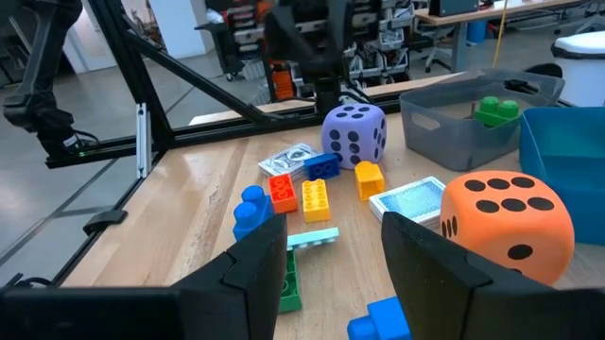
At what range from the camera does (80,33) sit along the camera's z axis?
185.40 inches

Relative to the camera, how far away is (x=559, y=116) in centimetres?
39.3

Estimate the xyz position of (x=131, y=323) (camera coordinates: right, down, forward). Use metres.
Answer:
(-0.020, 0.018, 0.036)

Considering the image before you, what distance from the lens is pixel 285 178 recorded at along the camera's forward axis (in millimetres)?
443

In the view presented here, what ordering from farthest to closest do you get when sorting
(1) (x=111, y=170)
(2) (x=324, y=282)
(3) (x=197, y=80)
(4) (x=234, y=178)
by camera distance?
(1) (x=111, y=170) → (3) (x=197, y=80) → (4) (x=234, y=178) → (2) (x=324, y=282)

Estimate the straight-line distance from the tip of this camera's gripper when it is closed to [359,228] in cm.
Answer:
26.4

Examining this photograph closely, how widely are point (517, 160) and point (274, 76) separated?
237.5cm

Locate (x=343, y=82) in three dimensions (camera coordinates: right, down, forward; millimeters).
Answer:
(86, -194, 665)

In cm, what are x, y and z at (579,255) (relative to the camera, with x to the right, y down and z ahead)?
(25.6, 7.8, 28.2)

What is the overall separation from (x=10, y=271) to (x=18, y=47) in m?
4.655

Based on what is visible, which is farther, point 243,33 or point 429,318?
point 243,33

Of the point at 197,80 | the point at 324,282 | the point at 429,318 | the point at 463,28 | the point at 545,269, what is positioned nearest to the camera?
the point at 429,318

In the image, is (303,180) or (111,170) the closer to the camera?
(303,180)

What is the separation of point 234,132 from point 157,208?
0.233 m

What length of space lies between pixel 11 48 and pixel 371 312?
6488 mm

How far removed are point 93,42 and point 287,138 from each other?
5690mm

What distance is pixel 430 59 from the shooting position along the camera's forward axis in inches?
135.39

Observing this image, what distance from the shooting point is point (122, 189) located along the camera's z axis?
2284 mm

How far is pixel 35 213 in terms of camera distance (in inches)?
85.78

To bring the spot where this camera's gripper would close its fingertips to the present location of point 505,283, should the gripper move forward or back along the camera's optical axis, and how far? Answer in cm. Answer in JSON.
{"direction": "back", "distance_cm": 5.1}

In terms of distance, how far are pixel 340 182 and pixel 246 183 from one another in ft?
0.501

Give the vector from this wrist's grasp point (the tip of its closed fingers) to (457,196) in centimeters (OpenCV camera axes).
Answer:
(12.3, 0.4, 15.7)

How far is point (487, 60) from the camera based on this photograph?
10.502ft

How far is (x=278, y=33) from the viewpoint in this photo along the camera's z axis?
1.110 feet

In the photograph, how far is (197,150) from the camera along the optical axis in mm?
634

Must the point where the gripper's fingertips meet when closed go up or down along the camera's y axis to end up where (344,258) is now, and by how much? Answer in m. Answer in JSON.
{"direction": "down", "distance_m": 0.074}
